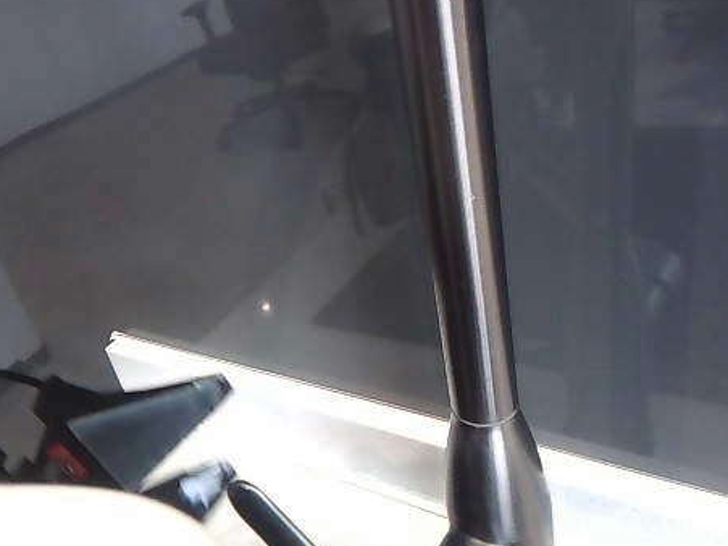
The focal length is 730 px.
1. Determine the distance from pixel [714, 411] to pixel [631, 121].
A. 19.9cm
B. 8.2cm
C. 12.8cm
C
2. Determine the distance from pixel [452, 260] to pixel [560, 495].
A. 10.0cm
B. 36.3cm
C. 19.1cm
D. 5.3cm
C
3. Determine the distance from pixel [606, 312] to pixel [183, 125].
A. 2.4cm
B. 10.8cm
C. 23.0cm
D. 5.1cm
C
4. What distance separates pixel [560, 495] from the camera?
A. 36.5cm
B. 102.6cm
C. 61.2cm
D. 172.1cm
A
